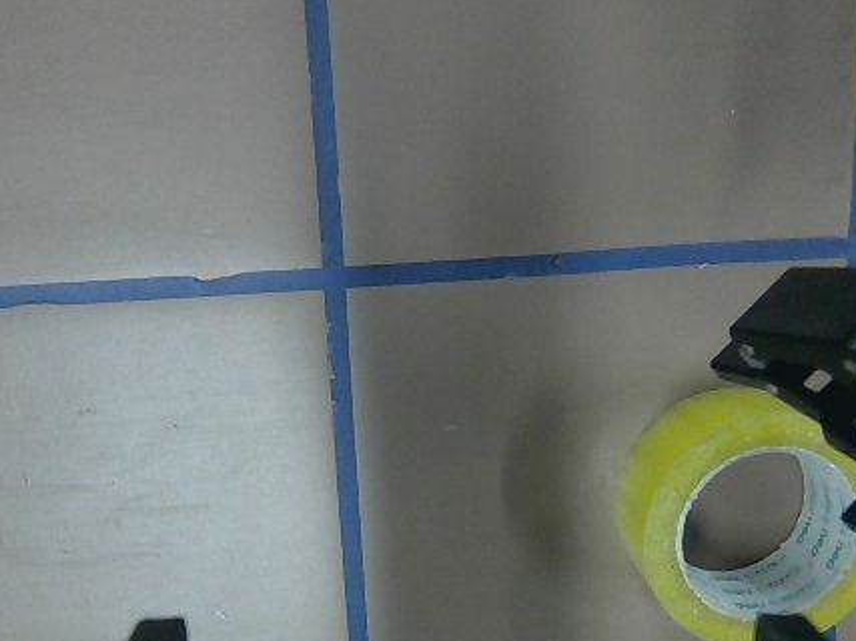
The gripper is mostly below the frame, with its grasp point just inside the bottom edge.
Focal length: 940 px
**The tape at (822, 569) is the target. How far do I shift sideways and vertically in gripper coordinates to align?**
Right: 17.9 cm, down: 9.2 cm

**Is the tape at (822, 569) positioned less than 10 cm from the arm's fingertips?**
No

